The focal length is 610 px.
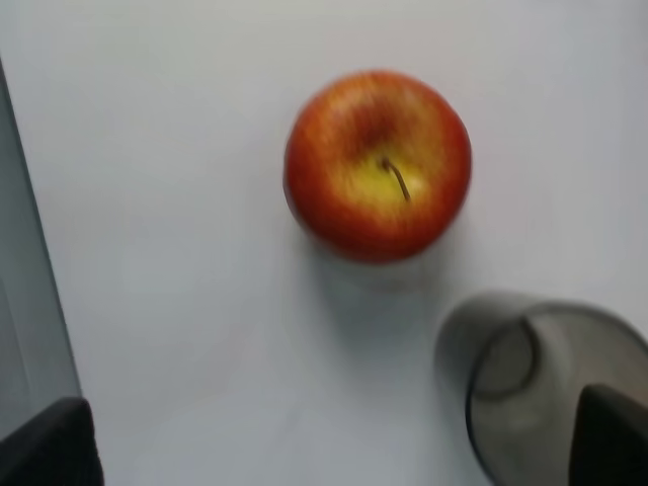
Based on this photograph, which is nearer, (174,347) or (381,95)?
(381,95)

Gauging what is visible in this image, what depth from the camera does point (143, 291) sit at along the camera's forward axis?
1.021ft

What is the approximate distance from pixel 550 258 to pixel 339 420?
0.432 feet

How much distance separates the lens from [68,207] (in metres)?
0.31

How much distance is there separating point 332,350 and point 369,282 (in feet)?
0.13

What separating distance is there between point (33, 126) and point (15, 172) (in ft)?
0.09

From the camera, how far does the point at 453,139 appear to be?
0.790ft

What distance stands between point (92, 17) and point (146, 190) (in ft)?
0.28

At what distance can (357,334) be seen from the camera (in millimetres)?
310

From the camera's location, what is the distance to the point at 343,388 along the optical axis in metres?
0.31

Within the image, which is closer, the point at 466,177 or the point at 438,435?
the point at 466,177

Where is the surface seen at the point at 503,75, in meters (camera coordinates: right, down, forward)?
(0.084, -0.080, 0.294)

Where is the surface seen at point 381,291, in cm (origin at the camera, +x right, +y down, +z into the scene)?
(2.7, 2.3, 30.7)

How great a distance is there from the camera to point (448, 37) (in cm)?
29.2

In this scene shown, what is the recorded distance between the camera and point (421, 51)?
29.3 cm

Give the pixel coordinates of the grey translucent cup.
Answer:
[546, 390]

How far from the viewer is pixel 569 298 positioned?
1.010 feet
